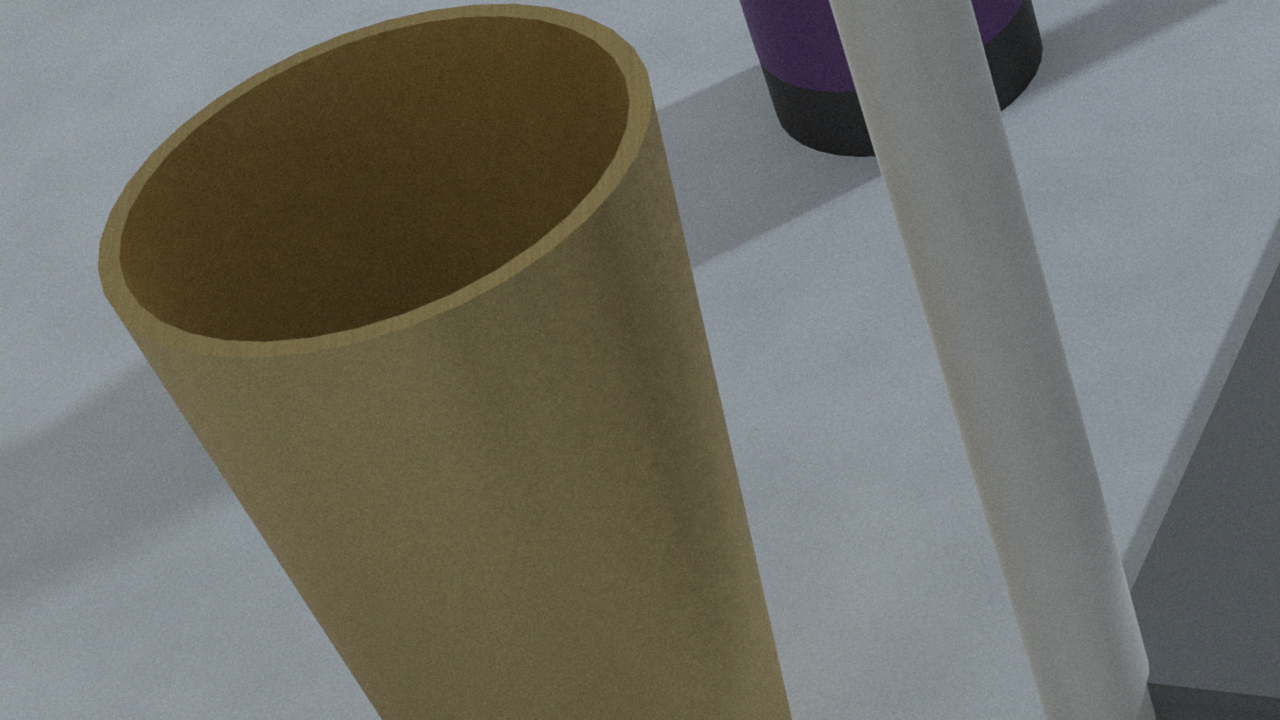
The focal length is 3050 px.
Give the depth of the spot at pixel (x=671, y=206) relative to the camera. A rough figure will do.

roughly 39 centimeters

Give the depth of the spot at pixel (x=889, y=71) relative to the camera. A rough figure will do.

roughly 36 centimeters

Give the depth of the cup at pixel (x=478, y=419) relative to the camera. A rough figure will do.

roughly 37 centimeters

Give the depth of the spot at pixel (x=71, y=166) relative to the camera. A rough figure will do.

roughly 65 centimeters

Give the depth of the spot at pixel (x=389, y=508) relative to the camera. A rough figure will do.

roughly 38 centimeters

